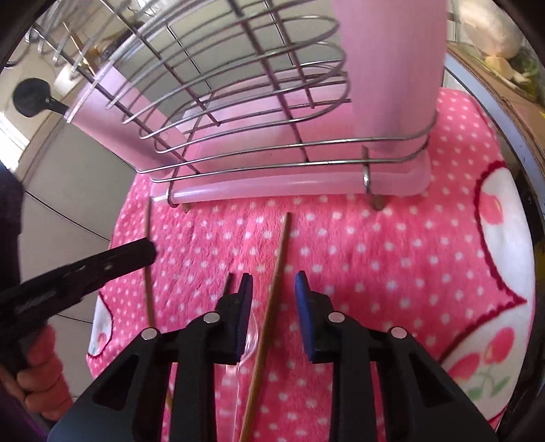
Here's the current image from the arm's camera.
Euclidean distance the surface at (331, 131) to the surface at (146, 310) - 25 cm
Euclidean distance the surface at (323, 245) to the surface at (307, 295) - 6 cm
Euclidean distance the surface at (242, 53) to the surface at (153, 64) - 43 cm
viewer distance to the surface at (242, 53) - 65 cm
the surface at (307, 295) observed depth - 10 cm
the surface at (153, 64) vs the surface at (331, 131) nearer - the surface at (331, 131)
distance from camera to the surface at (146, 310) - 18 cm
